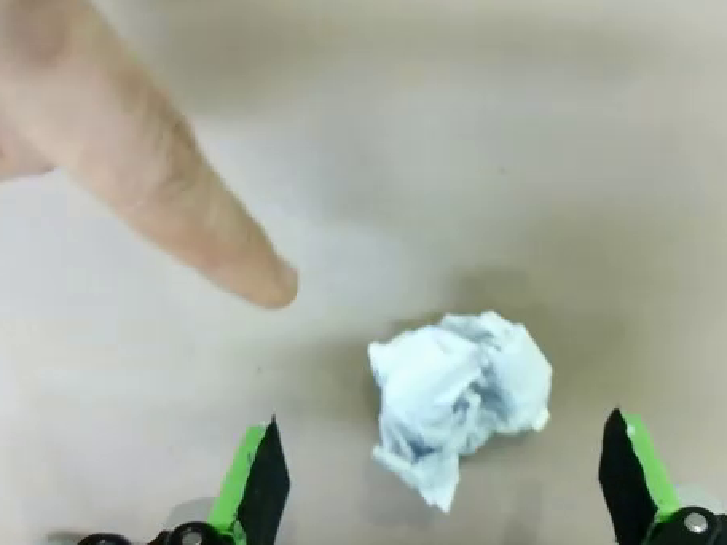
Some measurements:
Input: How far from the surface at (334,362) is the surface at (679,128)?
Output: About 140 millimetres
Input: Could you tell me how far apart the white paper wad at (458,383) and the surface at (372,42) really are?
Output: About 107 millimetres
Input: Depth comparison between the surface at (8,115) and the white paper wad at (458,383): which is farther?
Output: The white paper wad at (458,383)
